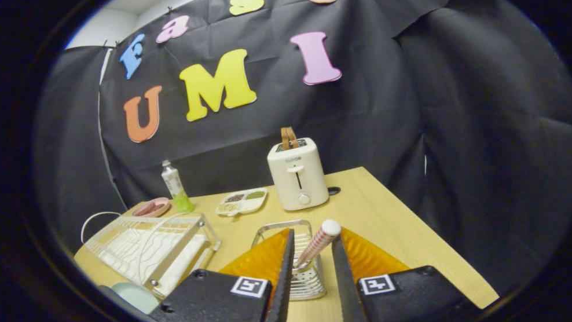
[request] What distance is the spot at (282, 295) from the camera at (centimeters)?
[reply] 6
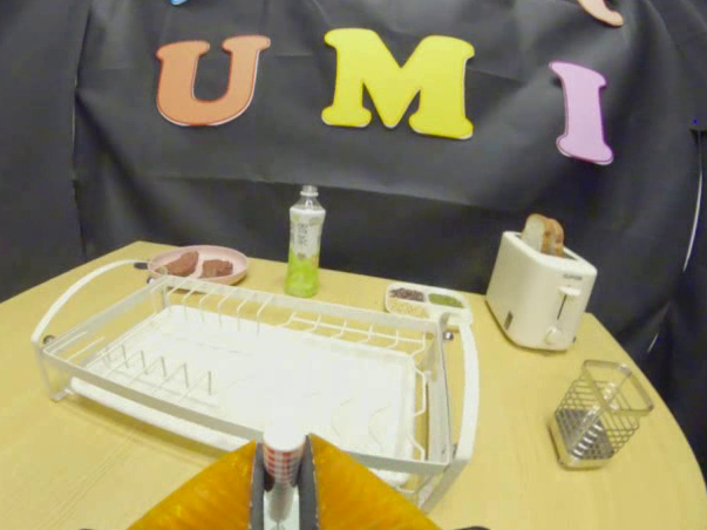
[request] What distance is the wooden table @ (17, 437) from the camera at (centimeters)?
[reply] 20
